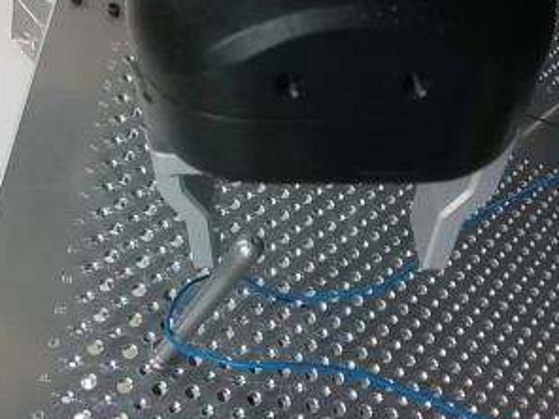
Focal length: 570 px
Query: i need the depth for the surface at (x=444, y=282)
Options: 168.2 centimeters | 46.9 centimeters | 109.9 centimeters | 71.8 centimeters
Result: 46.9 centimeters
Query: What is the depth value of the surface at (x=104, y=361)?
Options: 22.0 centimeters | 33.3 centimeters | 14.5 centimeters | 50.5 centimeters
Result: 33.3 centimeters
Query: Say whether the surface at (x=263, y=201) is located less than 93 centimeters from the camera that shot this.
Options: No | Yes
Result: Yes
Query: What's the z-distance of the surface at (x=242, y=246) from the camera?
Options: 14.6 centimeters | 22.4 centimeters | 52.3 centimeters | 34.2 centimeters
Result: 22.4 centimeters
Query: Please report the distance between the lens and the surface at (x=272, y=385).
Options: 4.0 centimeters | 17.7 centimeters | 36.9 centimeters | 8.5 centimeters
Result: 36.9 centimeters
Query: Need depth of the surface at (x=405, y=402) from the camera.
Options: 21.8 centimeters | 40.1 centimeters
Result: 40.1 centimeters
Query: Estimate depth: the surface at (x=119, y=178).
Options: 39.7 centimeters | 64.9 centimeters
Result: 39.7 centimeters
